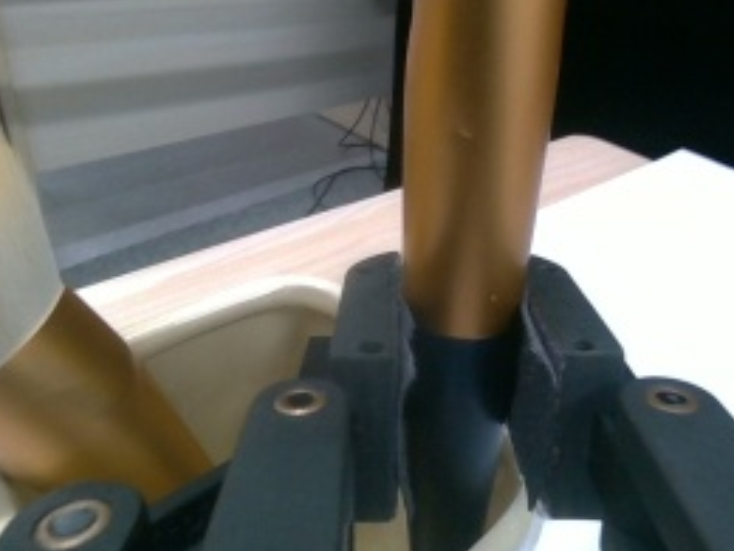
Q1. The spot at (x=667, y=38) — depth? I need it in meters.
A1. 0.994

Q2. The makeup brush at pixel (x=484, y=168) — depth? I need it in meters.
A2. 0.079

Q3. The spot at (x=486, y=382) — depth? I need it in meters.
A3. 0.091

